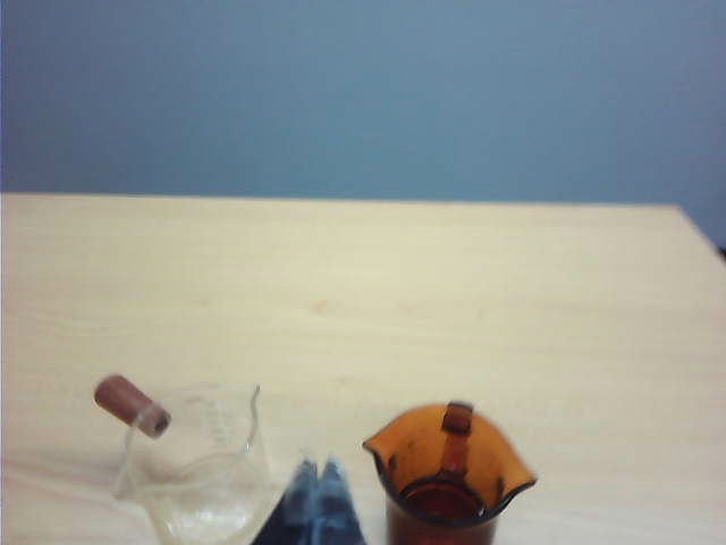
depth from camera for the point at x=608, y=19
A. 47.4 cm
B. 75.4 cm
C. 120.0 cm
A
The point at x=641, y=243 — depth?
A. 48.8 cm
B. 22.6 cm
A
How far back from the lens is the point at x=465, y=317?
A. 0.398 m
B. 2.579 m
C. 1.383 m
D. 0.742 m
A
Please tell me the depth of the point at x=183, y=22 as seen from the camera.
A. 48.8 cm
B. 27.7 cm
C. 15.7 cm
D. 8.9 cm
A
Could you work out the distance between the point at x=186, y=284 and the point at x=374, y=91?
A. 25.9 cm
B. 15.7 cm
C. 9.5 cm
A
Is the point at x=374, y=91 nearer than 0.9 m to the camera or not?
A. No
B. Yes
B
